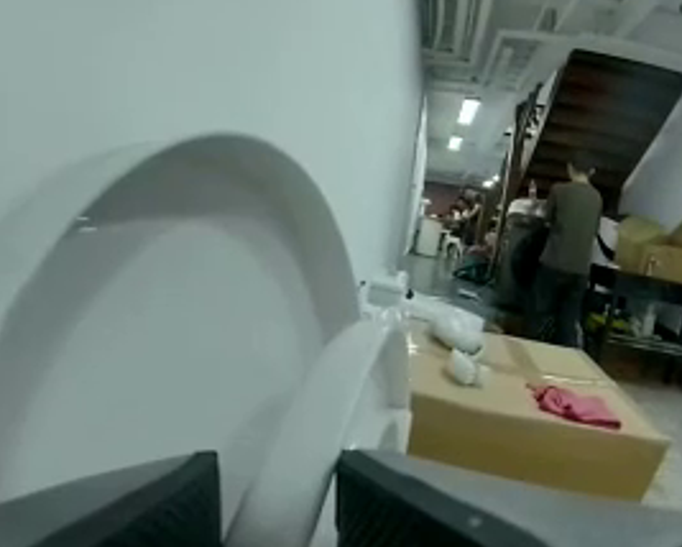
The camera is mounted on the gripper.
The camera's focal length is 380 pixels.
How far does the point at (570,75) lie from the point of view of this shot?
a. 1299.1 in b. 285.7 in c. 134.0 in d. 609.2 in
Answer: c.
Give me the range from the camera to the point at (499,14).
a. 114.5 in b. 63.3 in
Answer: a.
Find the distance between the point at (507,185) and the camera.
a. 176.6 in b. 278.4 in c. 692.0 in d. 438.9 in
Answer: a.
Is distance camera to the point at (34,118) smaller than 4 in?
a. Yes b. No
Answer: b.
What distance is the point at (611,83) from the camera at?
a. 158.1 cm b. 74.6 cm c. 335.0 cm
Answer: c.
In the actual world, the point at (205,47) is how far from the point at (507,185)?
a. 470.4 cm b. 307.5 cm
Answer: a.
